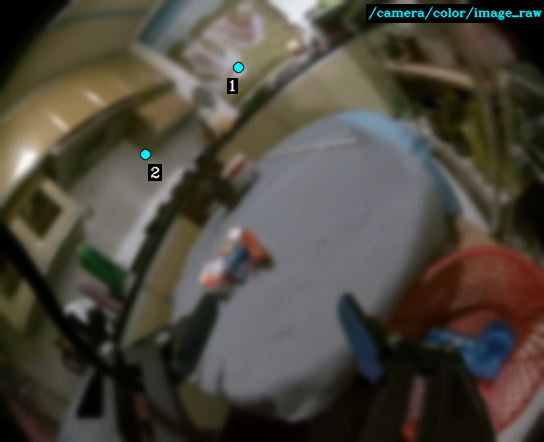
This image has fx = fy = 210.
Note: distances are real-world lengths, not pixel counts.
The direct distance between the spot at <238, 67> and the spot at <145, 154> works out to 49.8 inches.
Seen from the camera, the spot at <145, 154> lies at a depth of 61.3 inches.
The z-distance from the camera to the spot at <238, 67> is 61.1 inches.
